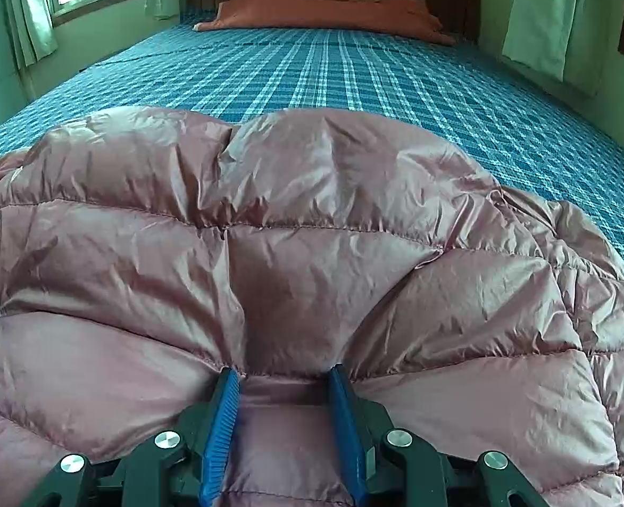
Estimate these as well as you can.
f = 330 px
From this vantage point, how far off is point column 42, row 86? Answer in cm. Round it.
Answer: About 149cm.
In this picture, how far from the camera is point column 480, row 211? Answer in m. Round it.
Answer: 0.16m from the camera.
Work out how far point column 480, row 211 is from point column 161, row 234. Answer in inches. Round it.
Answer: Approximately 6in.
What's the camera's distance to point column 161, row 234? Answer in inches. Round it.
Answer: Roughly 5in.
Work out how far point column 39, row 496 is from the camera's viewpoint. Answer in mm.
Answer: 37mm or so.
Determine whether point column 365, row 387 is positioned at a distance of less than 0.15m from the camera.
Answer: Yes
